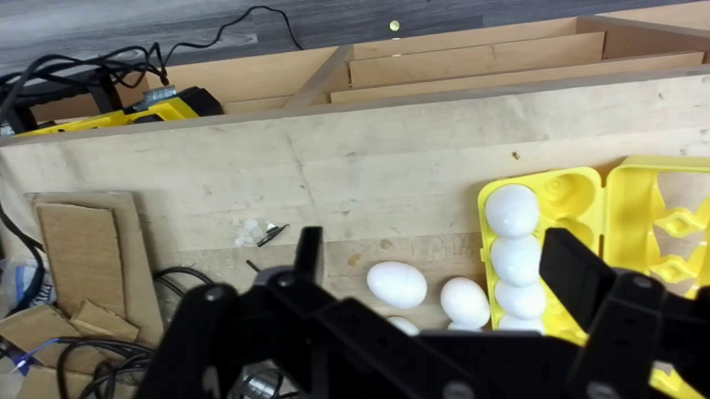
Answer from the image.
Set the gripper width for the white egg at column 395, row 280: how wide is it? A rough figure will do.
44 mm
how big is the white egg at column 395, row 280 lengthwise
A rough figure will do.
62 mm
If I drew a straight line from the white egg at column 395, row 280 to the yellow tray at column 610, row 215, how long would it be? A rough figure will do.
210 mm
